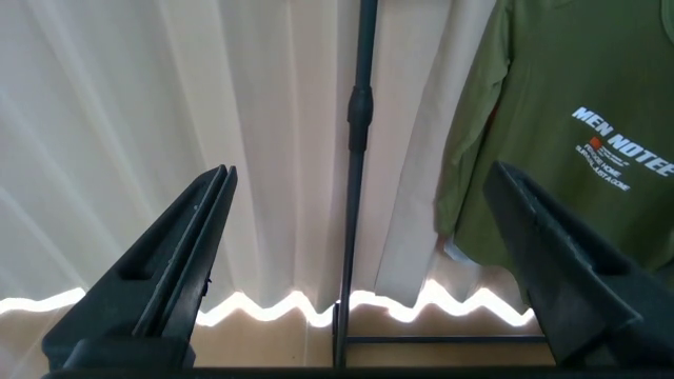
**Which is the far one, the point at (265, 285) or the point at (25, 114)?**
the point at (265, 285)

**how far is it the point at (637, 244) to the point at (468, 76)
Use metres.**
0.419m

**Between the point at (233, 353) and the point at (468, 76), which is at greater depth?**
the point at (233, 353)

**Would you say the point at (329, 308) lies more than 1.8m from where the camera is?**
no

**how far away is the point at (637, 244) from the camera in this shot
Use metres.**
0.595m

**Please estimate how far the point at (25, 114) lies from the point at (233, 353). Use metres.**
0.799m

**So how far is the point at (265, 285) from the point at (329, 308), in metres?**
0.230m

